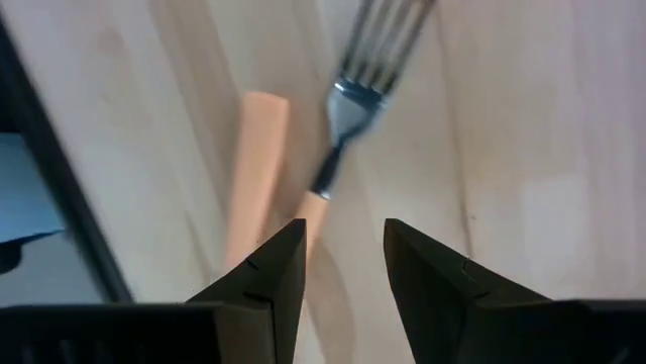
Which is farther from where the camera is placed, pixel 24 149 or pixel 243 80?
pixel 24 149

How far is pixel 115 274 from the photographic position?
0.18m

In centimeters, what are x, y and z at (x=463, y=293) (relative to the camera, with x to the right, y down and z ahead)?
(2.7, 2.1, 6.1)

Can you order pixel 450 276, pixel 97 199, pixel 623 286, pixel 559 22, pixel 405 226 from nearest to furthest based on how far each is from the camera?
pixel 450 276
pixel 405 226
pixel 559 22
pixel 623 286
pixel 97 199

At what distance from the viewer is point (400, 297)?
0.301ft

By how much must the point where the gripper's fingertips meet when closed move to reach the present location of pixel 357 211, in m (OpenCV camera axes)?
(0.006, -0.004, 0.043)

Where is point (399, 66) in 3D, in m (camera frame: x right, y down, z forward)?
(0.031, -0.046, 0.133)

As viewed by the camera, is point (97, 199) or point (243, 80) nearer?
point (243, 80)

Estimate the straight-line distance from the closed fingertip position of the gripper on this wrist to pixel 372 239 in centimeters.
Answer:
4.8

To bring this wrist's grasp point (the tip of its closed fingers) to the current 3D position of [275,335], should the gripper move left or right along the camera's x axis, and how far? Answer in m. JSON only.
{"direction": "left", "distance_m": 0.019}

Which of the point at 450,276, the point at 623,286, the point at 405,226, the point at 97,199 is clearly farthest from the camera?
the point at 97,199

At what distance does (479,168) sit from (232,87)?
0.11 m

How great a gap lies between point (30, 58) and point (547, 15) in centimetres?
22.2

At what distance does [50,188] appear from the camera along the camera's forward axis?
167mm

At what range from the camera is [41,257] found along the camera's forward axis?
0.593 ft

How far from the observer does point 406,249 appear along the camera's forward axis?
0.281 ft

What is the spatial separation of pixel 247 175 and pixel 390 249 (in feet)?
0.25

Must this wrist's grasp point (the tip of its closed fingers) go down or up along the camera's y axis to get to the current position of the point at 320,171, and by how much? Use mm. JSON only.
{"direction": "up", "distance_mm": 23}

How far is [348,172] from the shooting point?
147 millimetres

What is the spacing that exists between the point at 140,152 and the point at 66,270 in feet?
0.28

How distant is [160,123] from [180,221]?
4.9cm

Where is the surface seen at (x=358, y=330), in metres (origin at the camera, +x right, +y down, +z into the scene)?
(0.019, 0.077, 0.169)

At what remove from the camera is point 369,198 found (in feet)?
0.49

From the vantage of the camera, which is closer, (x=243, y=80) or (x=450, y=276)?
(x=450, y=276)

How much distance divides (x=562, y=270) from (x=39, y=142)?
0.26 meters

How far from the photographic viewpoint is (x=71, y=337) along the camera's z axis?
0.04 metres

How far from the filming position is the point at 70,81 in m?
0.15
